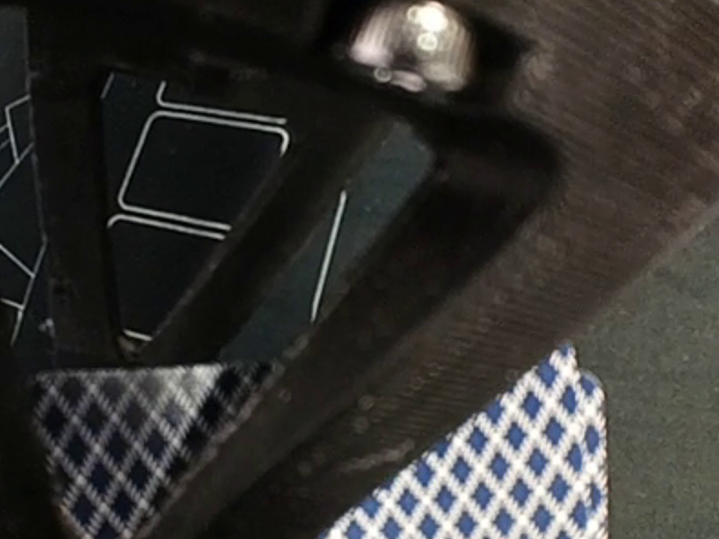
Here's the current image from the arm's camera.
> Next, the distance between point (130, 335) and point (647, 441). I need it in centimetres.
Roughly 14.3 centimetres.
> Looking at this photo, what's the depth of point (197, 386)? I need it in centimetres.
Roughly 6.1 centimetres.
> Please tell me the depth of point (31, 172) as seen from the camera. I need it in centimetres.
Roughly 17.7 centimetres.
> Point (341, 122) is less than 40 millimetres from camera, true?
No.
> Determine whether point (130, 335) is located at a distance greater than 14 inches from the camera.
No.
